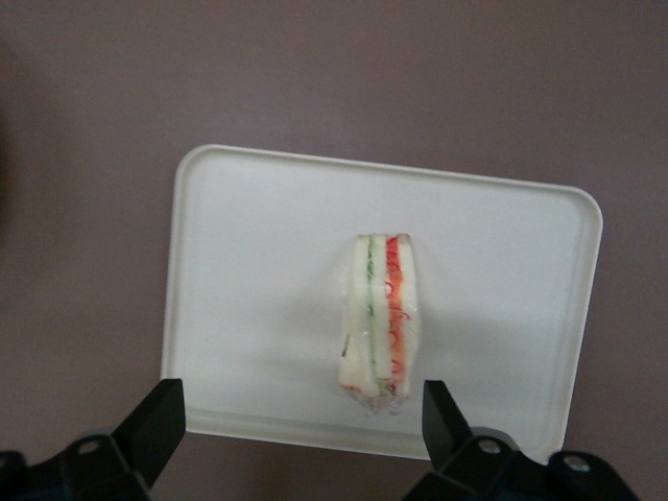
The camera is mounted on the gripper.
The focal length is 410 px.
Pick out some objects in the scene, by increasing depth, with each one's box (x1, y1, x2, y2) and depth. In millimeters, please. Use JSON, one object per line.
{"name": "wrapped sandwich", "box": [339, 234, 420, 411], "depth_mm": 308}
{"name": "white rectangular tray", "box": [162, 146, 602, 460], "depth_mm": 370}

